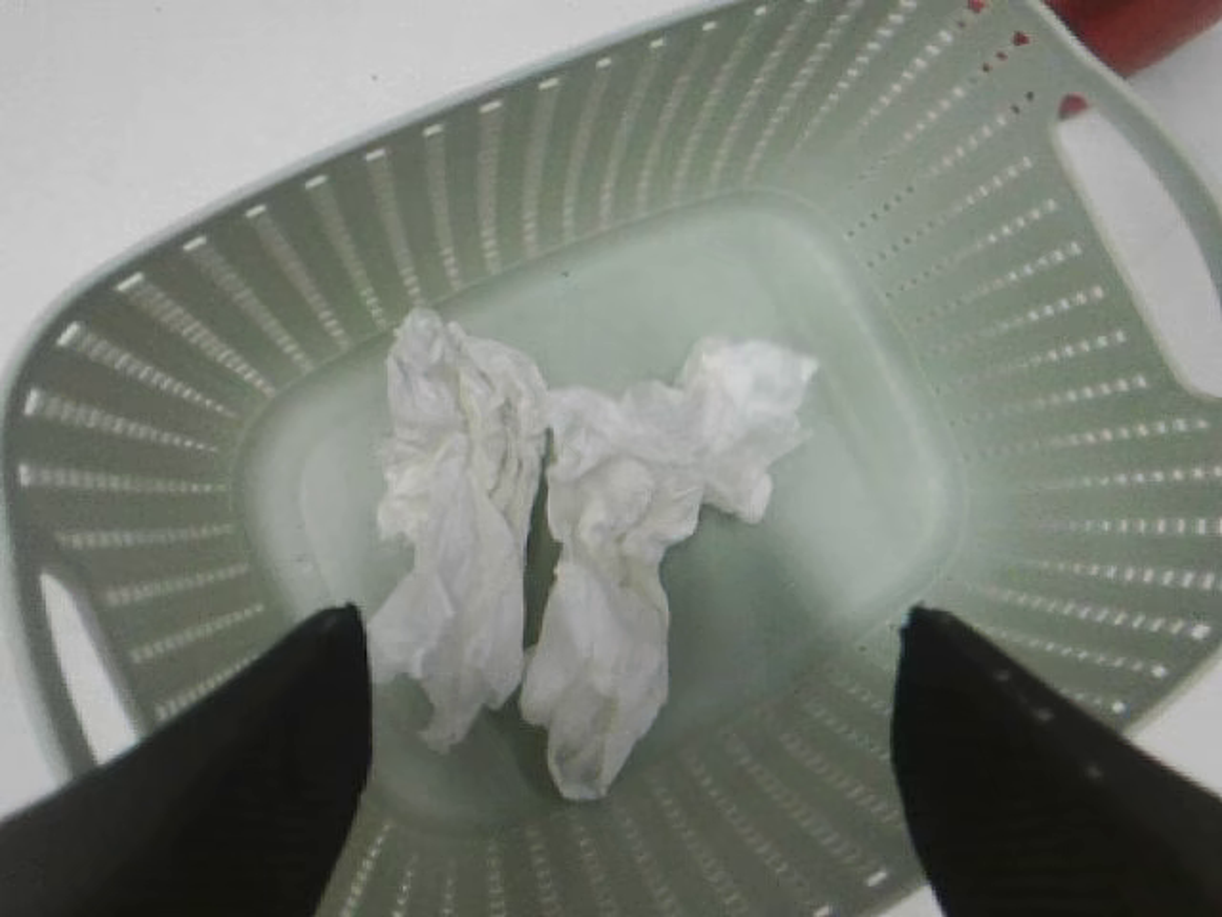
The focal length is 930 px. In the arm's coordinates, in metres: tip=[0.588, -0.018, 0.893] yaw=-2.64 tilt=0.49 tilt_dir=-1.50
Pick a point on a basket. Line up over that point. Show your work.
Basket: pixel (825, 176)
Spot straight below the gripper: (522, 599)
Error right in the image ~ 0.087 m
Error up in the image ~ 0.121 m
Image right, in the arm's axes = (cos(yaw), sin(yaw)) = (cos(-2.64), sin(-2.64)) = (-0.877, -0.481)
Image up, in the arm's axes = (-sin(yaw), cos(yaw)) = (0.481, -0.877)
Move = error right * image right + error up * image up = 0.087 * (-0.877, -0.481) + 0.121 * (0.481, -0.877) = (-0.018, -0.148) m
New position = tip + move = (0.588, -0.018) + (-0.018, -0.148) = (0.570, -0.166) m
Length of the move = sqrt((-0.018)**2 + (-0.148)**2) = 0.149 m
Lined up before the move (within 0.02 m)? 0.149 >= 0.02, so no
